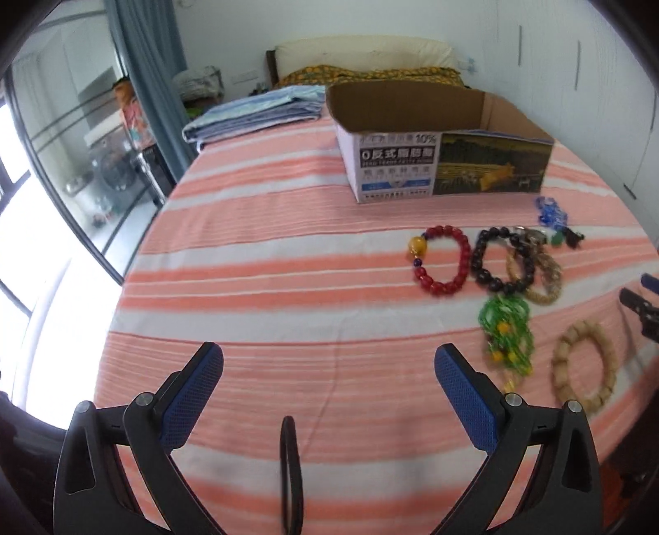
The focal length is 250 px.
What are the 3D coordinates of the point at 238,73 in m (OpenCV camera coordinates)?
(-0.851, -1.913, 1.771)

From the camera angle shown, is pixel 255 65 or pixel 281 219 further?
pixel 255 65

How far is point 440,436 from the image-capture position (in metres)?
0.12

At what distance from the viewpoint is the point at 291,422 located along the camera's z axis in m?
0.14

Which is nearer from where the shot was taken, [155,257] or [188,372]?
[188,372]

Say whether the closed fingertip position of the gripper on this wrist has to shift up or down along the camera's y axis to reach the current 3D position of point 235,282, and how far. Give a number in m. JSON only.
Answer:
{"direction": "up", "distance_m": 0.025}

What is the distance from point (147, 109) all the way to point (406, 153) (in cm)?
174.9

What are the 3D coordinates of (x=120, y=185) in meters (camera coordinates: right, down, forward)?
(-1.963, -0.825, 1.704)

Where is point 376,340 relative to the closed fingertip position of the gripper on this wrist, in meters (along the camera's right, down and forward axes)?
(0.034, 0.012, 0.039)

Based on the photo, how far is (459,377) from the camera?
8.1cm

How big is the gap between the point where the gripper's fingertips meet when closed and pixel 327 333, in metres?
0.05

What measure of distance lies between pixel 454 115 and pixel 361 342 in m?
0.42

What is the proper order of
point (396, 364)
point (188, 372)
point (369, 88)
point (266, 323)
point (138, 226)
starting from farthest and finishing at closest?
point (138, 226)
point (369, 88)
point (266, 323)
point (396, 364)
point (188, 372)

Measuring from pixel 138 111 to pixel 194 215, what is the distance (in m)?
1.63

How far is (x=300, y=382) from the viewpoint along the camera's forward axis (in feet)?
0.52

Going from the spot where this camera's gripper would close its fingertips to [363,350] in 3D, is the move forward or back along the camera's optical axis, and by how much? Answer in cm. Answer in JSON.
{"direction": "forward", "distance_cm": 3.6}

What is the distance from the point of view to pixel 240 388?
0.16 meters

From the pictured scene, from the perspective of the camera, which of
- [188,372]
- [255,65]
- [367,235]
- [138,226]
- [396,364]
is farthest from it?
[255,65]

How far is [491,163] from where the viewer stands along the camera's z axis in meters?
0.22

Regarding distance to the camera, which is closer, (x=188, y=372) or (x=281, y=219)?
(x=188, y=372)

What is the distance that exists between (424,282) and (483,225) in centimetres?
11.2

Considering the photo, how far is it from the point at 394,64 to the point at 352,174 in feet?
7.53

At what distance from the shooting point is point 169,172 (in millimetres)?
1453

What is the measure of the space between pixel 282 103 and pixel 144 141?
148.4cm

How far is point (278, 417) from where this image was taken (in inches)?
5.61

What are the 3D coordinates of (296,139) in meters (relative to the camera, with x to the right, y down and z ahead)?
(-0.054, -0.230, 0.396)

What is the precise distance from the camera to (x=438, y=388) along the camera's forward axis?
5.59 inches
